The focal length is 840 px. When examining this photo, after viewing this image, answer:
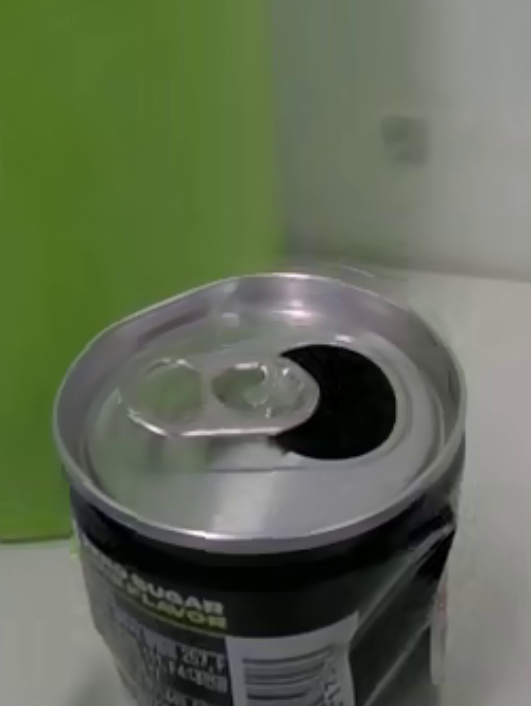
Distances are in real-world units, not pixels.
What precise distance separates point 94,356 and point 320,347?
3.1 centimetres

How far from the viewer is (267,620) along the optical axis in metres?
0.09

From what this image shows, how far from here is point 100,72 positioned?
16.2 centimetres

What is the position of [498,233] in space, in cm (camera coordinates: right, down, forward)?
(8.4, -4.3, 30.4)

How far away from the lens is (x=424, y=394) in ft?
0.35

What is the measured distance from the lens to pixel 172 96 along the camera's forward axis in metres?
0.17

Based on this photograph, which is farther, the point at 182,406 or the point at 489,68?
the point at 489,68

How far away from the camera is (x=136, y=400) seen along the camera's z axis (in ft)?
0.35

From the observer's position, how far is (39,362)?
7.47 inches

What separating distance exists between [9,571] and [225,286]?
12.9 cm

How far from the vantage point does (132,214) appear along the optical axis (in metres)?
0.18

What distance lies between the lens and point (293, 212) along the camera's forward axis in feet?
1.07

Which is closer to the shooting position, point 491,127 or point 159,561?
point 159,561

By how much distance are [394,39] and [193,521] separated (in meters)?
0.23

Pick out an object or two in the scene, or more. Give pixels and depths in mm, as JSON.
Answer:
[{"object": "aluminum can", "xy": [265, 603], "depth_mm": 91}]

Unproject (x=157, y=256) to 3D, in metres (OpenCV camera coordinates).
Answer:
(-0.025, -0.022, 0.190)

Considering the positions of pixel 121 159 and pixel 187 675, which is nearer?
pixel 187 675

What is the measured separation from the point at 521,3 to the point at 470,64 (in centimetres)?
2.4
